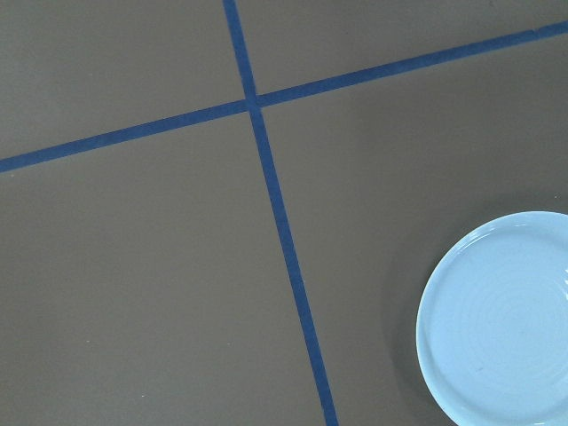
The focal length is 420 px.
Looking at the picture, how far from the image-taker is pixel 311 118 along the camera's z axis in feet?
1.114

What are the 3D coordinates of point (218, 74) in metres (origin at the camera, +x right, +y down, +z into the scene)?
(-0.052, -0.118, 0.338)

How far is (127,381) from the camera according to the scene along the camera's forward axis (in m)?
0.339

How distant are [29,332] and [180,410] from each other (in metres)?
0.137

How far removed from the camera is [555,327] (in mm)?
342

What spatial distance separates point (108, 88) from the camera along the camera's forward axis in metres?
0.337

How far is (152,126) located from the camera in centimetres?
33.8

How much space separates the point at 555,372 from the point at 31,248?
0.439m

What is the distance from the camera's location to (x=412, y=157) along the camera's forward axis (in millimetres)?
341

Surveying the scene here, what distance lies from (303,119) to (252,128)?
0.042 m

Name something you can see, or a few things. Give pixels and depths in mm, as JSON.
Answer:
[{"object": "ringed plate", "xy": [501, 319], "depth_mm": 342}]

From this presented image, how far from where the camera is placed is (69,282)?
0.338 m

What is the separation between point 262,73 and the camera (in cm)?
33.9

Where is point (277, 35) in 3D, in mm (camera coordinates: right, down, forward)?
(-5, -151, 339)

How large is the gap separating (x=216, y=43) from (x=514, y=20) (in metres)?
0.244
